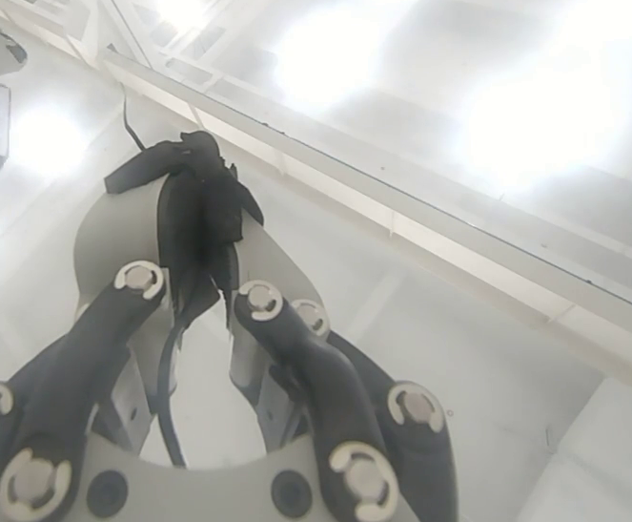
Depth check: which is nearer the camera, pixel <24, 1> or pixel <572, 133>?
pixel <572, 133>

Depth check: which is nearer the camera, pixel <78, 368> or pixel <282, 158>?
pixel <78, 368>

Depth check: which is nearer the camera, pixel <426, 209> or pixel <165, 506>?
pixel <165, 506>

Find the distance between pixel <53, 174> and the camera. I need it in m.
4.38 m

